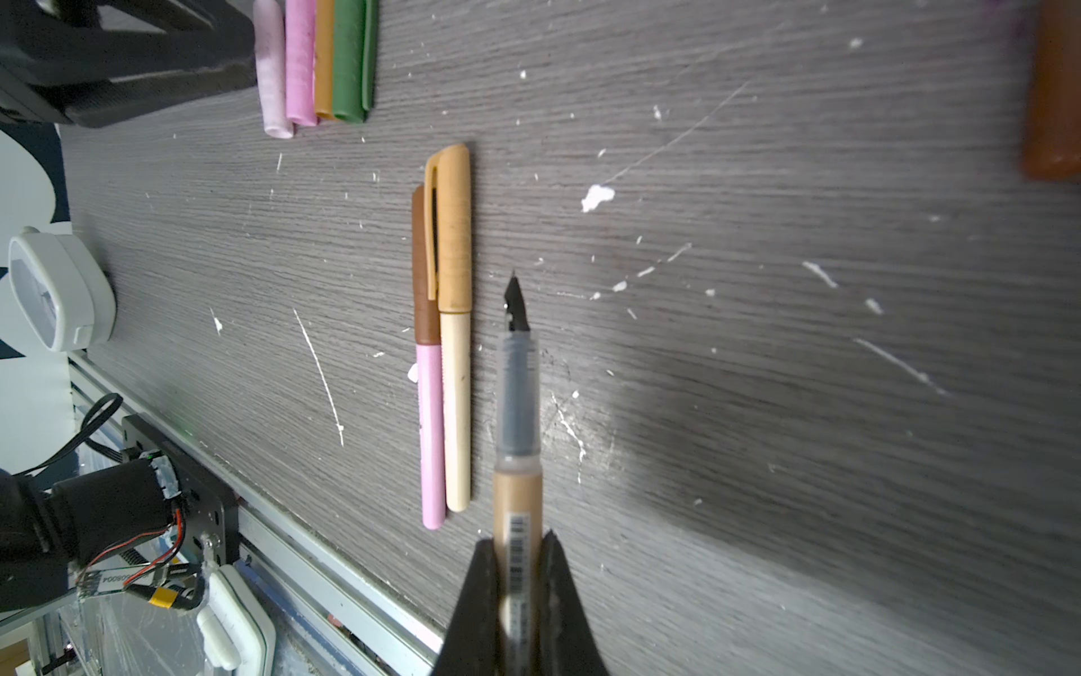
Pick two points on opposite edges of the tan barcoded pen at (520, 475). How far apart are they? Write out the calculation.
Actual span ≈ 1.1 cm
Endpoints: (494, 475), (542, 475)
Span in pixels = 542 - 494 = 48 px
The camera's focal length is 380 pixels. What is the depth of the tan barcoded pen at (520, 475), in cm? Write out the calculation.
Depth = focal length * actual span / span in pixels = 380 * 1.1 / 48 = 8.7 cm
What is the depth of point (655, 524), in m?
0.127
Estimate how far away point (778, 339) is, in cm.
10.4
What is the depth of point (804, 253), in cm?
9.9
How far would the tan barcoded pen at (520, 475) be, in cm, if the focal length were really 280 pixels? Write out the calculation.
Depth = focal length * actual span / span in pixels = 280 * 1.1 / 48 = 6.4 cm
